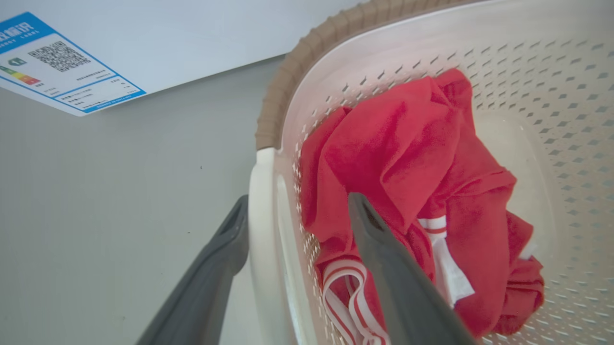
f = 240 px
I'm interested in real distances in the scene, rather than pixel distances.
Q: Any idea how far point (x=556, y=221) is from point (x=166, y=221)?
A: Around 35.6cm.
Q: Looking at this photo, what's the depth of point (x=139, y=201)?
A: Around 22.8cm.
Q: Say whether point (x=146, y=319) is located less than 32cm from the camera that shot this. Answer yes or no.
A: Yes.
